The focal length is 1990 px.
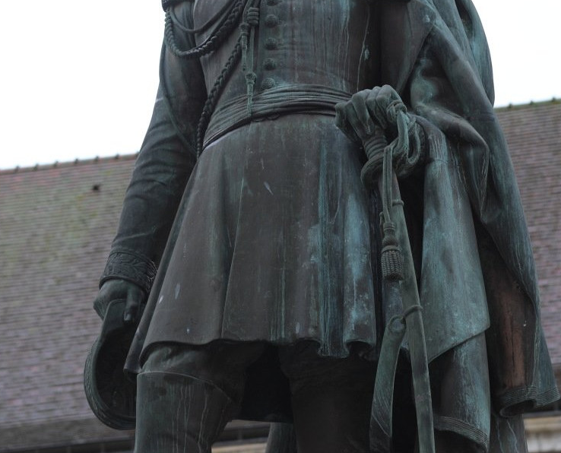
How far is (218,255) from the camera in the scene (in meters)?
6.00

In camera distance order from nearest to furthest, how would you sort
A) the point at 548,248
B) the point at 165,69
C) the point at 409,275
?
the point at 409,275
the point at 165,69
the point at 548,248

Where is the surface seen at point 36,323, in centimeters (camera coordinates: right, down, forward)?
(-393, 156, 3197)

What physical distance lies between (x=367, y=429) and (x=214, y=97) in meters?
1.20

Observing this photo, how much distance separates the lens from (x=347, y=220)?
5.97 meters

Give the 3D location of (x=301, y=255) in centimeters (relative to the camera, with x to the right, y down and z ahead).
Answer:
(6, 8, 590)

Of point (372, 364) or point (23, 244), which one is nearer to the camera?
point (372, 364)

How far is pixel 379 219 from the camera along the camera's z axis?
19.7 feet

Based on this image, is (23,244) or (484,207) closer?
(484,207)

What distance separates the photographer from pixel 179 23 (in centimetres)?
666

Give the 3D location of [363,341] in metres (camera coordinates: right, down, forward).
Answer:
(0.24, 0.33, 5.76)

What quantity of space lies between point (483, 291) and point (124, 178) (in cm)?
3019

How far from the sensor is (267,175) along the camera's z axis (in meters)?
6.06

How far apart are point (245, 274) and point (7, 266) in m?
28.5

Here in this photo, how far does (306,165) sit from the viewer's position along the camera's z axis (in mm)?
6061

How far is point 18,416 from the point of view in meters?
29.5

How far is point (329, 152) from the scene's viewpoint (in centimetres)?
609

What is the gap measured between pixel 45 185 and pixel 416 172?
31464 mm

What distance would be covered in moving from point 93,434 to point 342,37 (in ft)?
74.1

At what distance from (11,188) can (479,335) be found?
3223 centimetres

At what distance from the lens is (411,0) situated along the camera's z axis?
6321 millimetres

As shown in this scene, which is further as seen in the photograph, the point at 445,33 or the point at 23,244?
the point at 23,244

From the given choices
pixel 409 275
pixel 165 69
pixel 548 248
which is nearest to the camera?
pixel 409 275
